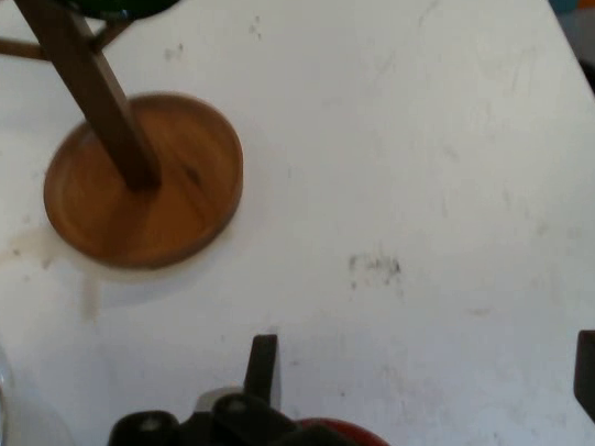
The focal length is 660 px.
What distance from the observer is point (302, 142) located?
505mm

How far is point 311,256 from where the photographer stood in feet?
1.487

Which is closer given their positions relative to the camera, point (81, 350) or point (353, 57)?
point (81, 350)

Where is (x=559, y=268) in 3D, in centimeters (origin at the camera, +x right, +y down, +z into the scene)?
(16.5, 2.9, 42.1)

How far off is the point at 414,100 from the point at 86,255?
267 millimetres

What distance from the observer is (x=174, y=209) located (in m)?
0.476

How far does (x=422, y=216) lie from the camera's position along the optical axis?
0.455m

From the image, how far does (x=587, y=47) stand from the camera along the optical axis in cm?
108.2

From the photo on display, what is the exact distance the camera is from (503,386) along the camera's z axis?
0.390 m

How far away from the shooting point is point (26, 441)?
0.347 meters

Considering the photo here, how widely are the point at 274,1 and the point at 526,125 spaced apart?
24.7 centimetres

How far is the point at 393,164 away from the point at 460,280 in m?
0.103

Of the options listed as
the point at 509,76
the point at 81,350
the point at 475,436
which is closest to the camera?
the point at 475,436

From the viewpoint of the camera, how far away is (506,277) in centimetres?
42.4

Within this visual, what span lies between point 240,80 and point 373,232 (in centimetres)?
18.3

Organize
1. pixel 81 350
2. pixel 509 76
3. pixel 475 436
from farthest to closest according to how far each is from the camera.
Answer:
pixel 509 76
pixel 81 350
pixel 475 436

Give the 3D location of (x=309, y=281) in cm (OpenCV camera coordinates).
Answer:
(0.8, 4.0, 44.4)

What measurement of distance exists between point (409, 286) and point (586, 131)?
0.565 feet

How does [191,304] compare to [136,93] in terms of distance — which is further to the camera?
[136,93]

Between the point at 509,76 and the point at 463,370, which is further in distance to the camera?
the point at 509,76

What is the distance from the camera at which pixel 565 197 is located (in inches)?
17.58

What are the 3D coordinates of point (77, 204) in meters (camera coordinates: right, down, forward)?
(-0.159, -0.013, 0.485)

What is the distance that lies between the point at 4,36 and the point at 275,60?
263mm
